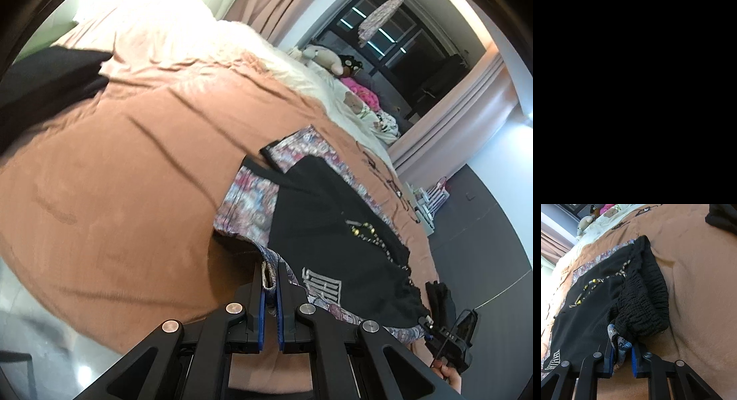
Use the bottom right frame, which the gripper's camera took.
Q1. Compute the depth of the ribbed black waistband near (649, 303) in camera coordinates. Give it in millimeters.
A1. 121 millimeters

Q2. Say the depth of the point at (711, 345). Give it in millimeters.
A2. 98 millimeters

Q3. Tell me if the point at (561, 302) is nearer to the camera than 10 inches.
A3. No

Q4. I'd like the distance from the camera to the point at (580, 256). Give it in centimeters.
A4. 74.0 centimeters

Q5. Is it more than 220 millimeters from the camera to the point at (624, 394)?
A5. No

